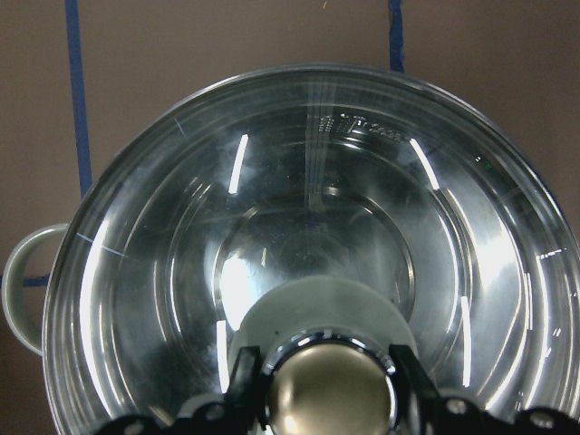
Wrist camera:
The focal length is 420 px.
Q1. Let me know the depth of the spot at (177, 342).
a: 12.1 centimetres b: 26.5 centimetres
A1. b: 26.5 centimetres

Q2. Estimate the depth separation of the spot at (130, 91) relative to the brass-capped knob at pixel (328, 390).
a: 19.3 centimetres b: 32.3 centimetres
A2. a: 19.3 centimetres

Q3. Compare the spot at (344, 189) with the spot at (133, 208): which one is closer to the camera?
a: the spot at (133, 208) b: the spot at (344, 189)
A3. a: the spot at (133, 208)

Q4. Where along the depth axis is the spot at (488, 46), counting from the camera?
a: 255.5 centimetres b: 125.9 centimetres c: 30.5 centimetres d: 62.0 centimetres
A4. c: 30.5 centimetres

